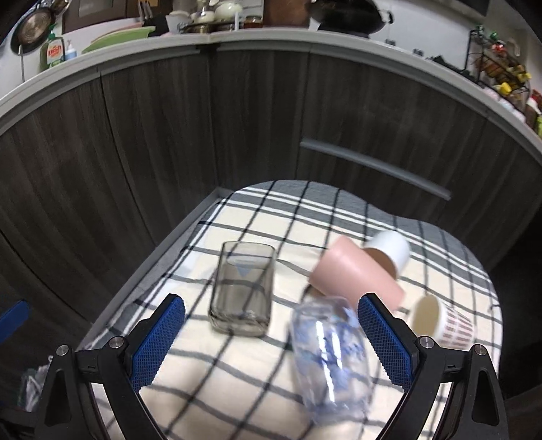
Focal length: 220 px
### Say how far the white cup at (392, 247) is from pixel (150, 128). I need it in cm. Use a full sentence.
The vector from the white cup at (392, 247) to pixel (150, 128) has a length of 69.4 cm.

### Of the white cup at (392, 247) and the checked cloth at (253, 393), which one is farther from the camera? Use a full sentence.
From the camera's viewpoint, the farther of the checked cloth at (253, 393) and the white cup at (392, 247) is the white cup.

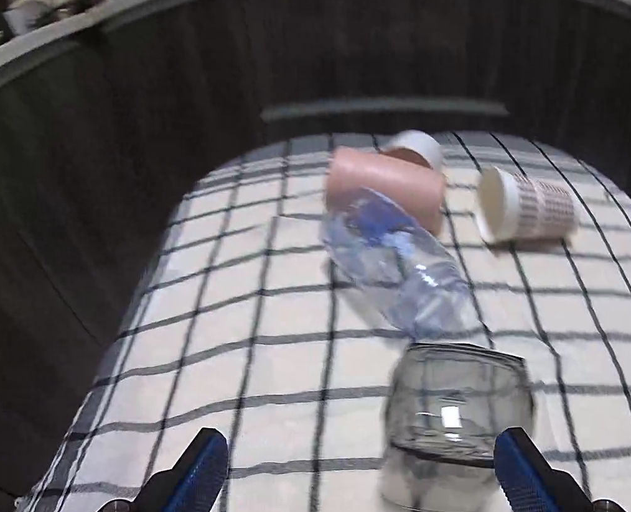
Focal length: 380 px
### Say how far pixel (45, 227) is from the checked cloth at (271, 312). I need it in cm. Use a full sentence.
The vector from pixel (45, 227) to the checked cloth at (271, 312) has a length of 61.5 cm.

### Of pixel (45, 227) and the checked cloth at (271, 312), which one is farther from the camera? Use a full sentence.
From the camera's viewpoint, the farther of the checked cloth at (271, 312) and pixel (45, 227) is pixel (45, 227).

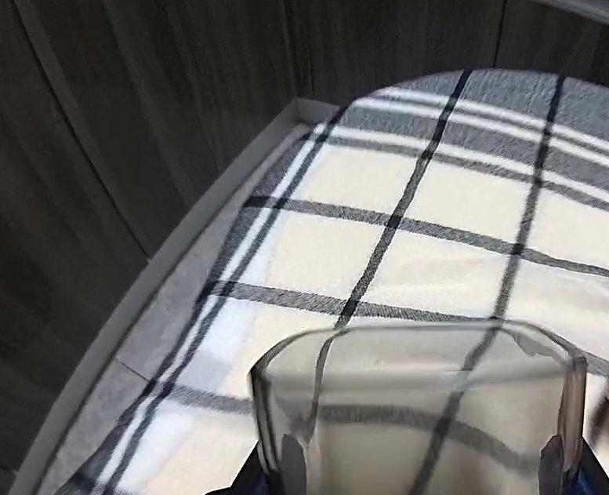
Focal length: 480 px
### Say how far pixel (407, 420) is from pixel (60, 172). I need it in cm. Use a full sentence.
The vector from pixel (407, 420) to pixel (60, 172) has a length of 58.3 cm.

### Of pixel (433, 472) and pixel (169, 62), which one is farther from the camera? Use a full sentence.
From the camera's viewpoint, the farther of pixel (169, 62) and pixel (433, 472) is pixel (169, 62).

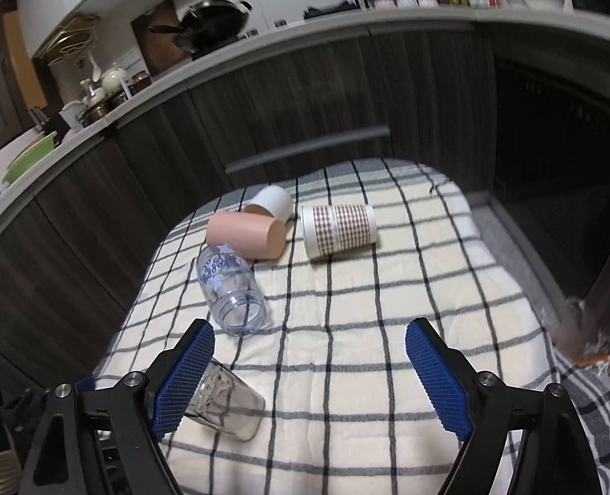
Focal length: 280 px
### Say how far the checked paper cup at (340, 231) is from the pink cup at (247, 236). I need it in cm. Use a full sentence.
The vector from the checked paper cup at (340, 231) to the pink cup at (247, 236) has a length of 12.6 cm.

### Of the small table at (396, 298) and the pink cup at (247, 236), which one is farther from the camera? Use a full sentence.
From the camera's viewpoint, the farther of the pink cup at (247, 236) and the small table at (396, 298) is the pink cup.

